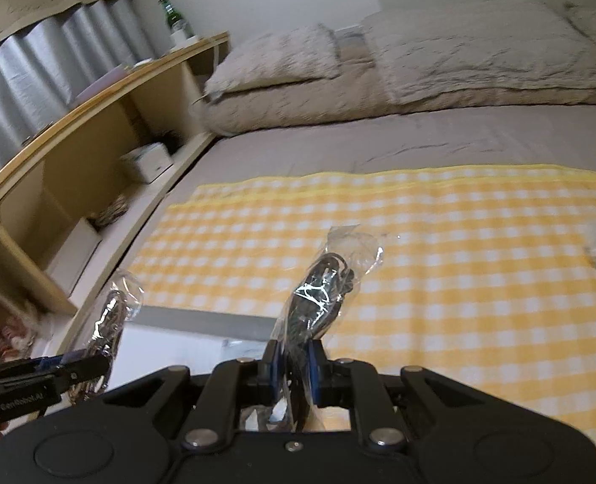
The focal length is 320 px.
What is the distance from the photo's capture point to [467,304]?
11.99 inches

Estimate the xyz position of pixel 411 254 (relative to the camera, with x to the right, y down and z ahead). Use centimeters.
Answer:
(14.6, 1.5, 38.6)

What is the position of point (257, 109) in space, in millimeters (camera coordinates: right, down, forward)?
(-109, -365, 808)

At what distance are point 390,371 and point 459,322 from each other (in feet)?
0.302

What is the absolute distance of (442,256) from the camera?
1.200 feet

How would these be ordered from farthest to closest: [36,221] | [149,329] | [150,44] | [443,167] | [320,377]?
[150,44]
[36,221]
[443,167]
[149,329]
[320,377]

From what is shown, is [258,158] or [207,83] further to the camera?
[207,83]

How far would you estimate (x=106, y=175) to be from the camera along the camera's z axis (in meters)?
0.785

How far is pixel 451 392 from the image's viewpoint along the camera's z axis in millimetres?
70

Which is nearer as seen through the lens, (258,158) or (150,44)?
(258,158)

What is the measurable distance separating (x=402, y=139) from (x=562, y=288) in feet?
1.456

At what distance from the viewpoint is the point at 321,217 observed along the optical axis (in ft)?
1.631

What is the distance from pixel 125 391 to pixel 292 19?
3.942 feet

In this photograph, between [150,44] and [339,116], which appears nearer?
[339,116]

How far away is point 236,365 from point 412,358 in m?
0.250

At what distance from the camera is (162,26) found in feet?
3.186

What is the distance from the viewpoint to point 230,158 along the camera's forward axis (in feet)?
2.525

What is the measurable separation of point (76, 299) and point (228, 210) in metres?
0.349

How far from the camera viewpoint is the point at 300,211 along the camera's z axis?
521 millimetres

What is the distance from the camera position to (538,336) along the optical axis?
0.788ft

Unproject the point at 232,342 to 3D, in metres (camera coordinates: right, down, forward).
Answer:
(-0.078, 0.118, 0.353)

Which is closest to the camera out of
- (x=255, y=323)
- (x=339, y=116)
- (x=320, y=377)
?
(x=320, y=377)

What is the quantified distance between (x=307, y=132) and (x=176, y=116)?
449 mm
